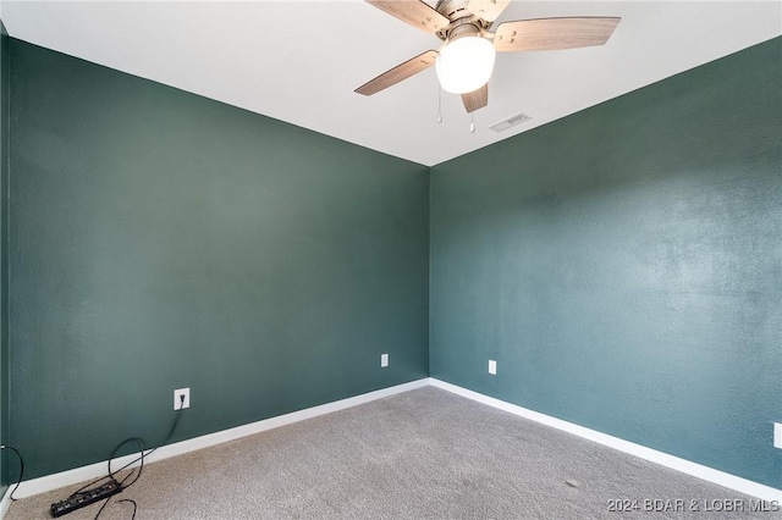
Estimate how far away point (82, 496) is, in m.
1.708
